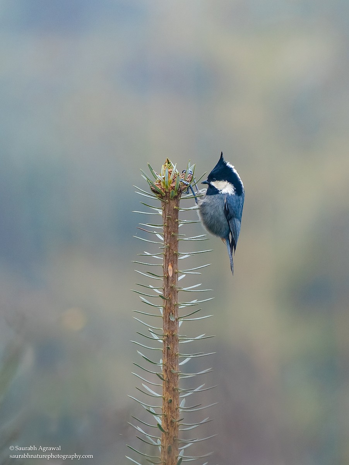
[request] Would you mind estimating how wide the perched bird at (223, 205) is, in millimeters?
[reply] Around 39 millimeters across.
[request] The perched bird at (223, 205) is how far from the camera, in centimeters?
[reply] 55 centimeters from the camera.
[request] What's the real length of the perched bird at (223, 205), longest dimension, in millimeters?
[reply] Estimated 104 millimeters.
